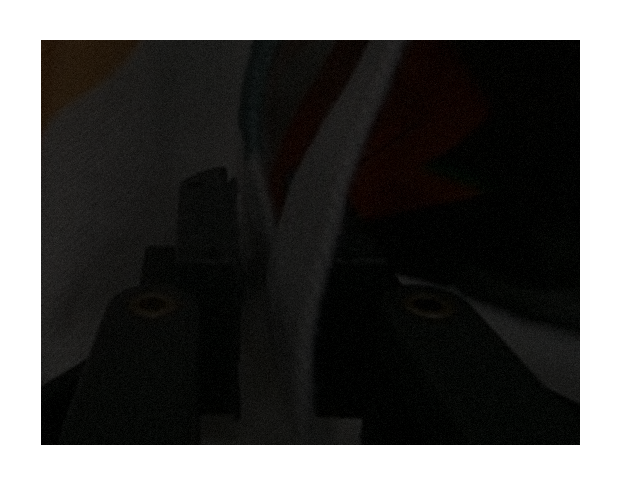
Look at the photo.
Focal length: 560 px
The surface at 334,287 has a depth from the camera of 8 cm.
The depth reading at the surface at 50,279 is 10 cm.
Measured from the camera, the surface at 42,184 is 11 cm away.
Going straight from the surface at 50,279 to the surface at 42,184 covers 3 cm.
